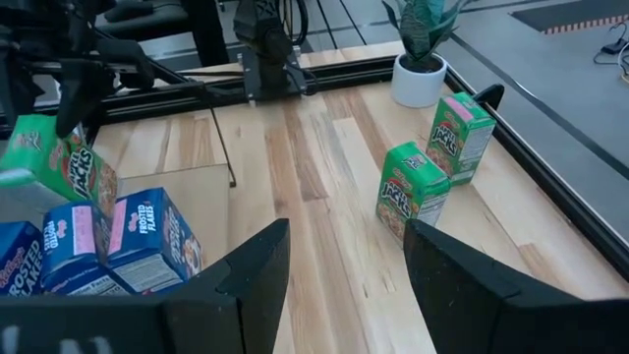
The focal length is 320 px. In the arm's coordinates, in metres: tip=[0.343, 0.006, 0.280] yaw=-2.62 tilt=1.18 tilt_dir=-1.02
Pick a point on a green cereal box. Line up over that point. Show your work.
Green cereal box: pixel (414, 182)
Spot straight below the gripper: below the picture
Gap right in the picture ≈ 0.085 m
Gap up in the picture ≈ 0.185 m
Picture right, in the arm's axes = (cos(yaw), sin(yaw)) = (cos(-2.62), sin(-2.62)) = (-0.867, -0.498)
Picture up, in the arm's axes = (-sin(yaw), cos(yaw)) = (0.498, -0.867)
Move = gap right × picture right + gap up × picture up = 0.085 × (-0.867, -0.498) + 0.185 × (0.498, -0.867) = (0.018, -0.203) m
New position = tip + move = (0.343, 0.006) + (0.018, -0.203) = (0.361, -0.197) m
Length of the move = √(0.018² + (-0.203)²) = 0.204 m
Already lined up (within 0.02 m)? 0.204 ≥ 0.02, so no
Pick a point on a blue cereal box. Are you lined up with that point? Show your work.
Blue cereal box: pixel (153, 245)
Spot straight below the gripper: below the picture
Gap right in the picture ≈ -0.147 m
Gap up in the picture ≈ 0.079 m
Picture right, in the arm's axes = (cos(yaw), sin(yaw)) = (cos(-2.62), sin(-2.62)) = (-0.867, -0.498)
Picture up, in the arm's axes = (-sin(yaw), cos(yaw)) = (0.498, -0.867)
Move = gap right × picture right + gap up × picture up = -0.147 × (-0.867, -0.498) + 0.079 × (0.498, -0.867) = (0.167, 0.005) m
New position = tip + move = (0.343, 0.006) + (0.167, 0.005) = (0.510, 0.011) m
Length of the move = √(0.167² + 0.005²) = 0.167 m
Lined up (within 0.02 m)? 0.167 ≥ 0.02, so no
